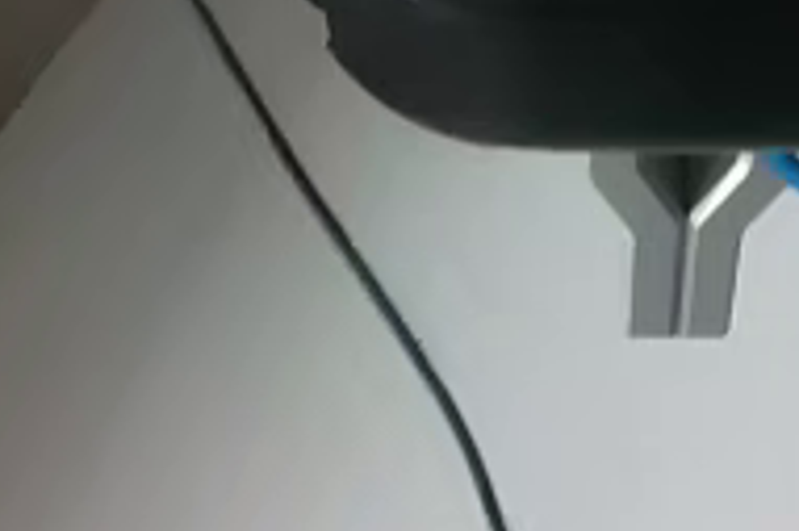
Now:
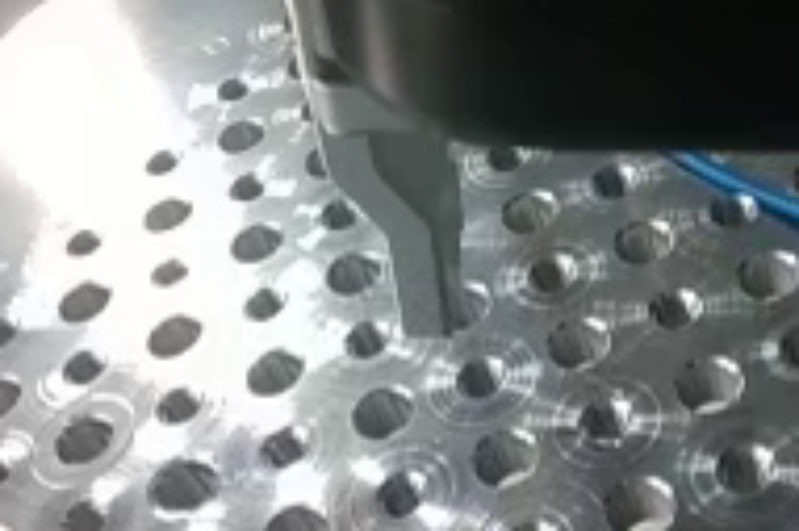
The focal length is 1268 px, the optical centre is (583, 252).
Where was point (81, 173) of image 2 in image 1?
out of view
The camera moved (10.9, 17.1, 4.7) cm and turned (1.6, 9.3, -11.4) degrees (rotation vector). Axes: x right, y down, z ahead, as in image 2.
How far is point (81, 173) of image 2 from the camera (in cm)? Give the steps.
Match in image 1: out of view, so can't triangulate
Depth ≈ 22.6 cm
